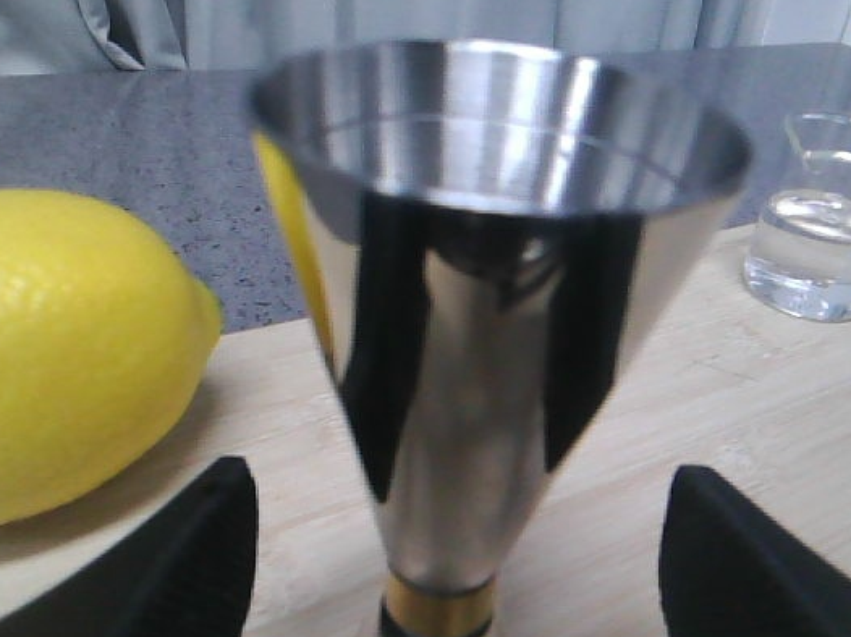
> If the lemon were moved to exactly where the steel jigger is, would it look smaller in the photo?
No
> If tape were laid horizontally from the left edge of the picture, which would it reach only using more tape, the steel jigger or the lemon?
The steel jigger
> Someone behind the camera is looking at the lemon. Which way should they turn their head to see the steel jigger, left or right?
Right
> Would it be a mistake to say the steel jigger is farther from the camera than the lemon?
Yes
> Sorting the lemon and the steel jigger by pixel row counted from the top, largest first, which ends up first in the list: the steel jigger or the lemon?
The lemon
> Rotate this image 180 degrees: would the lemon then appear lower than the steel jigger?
No
